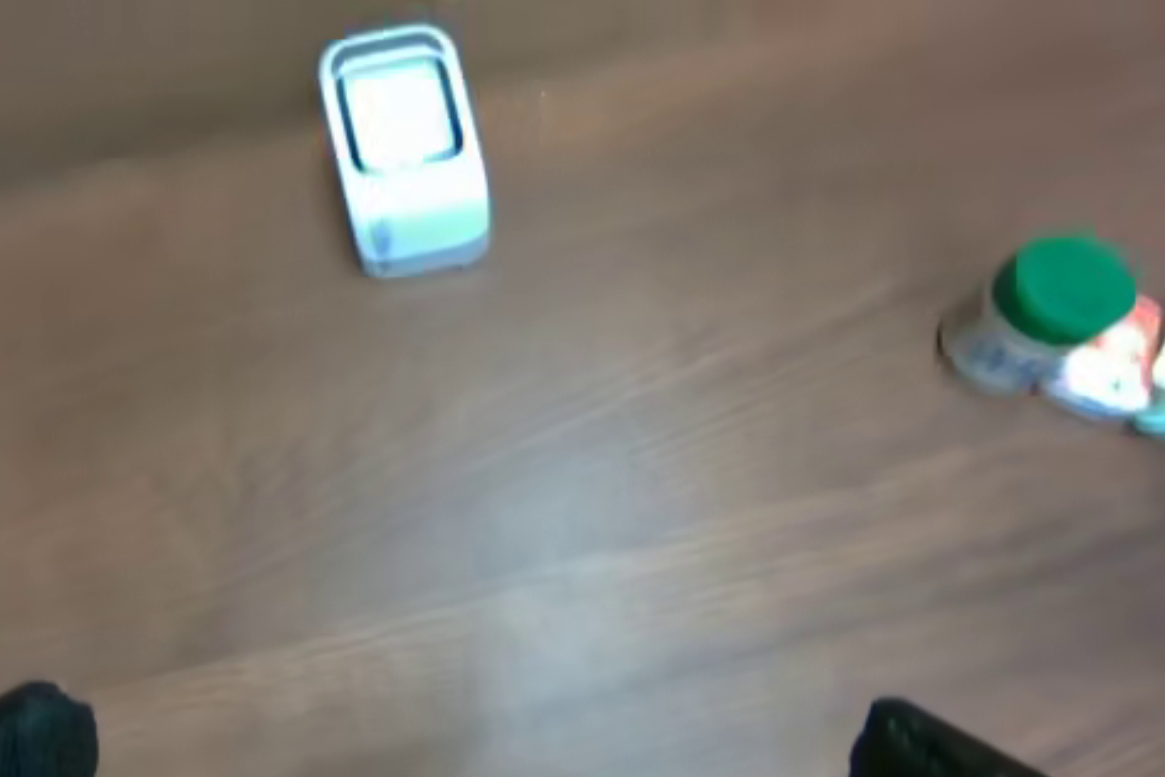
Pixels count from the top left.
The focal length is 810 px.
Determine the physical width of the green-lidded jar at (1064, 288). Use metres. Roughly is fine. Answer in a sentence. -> Side to side, the width of the green-lidded jar at (1064, 288) is about 0.06 m.
